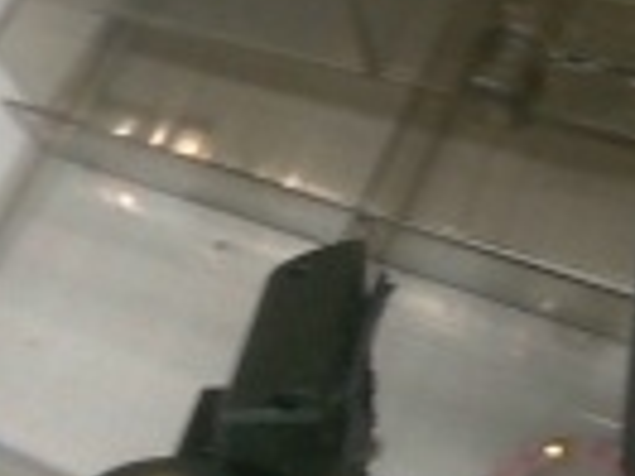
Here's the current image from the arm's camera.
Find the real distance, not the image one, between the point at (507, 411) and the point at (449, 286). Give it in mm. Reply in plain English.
Straight-line distance, the point at (507, 411) to the point at (449, 286): 24 millimeters.

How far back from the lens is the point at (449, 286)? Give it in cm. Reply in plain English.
The z-distance from the camera to the point at (449, 286) is 17.7 centimeters.

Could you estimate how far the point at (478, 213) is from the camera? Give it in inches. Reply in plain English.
Relative to the camera, the point at (478, 213) sits at a depth of 7.1 inches.

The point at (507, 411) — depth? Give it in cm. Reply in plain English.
The camera is separated from the point at (507, 411) by 16.4 centimeters.

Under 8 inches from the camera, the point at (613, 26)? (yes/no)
yes

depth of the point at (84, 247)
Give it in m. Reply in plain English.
The point at (84, 247) has a depth from the camera of 0.199 meters.

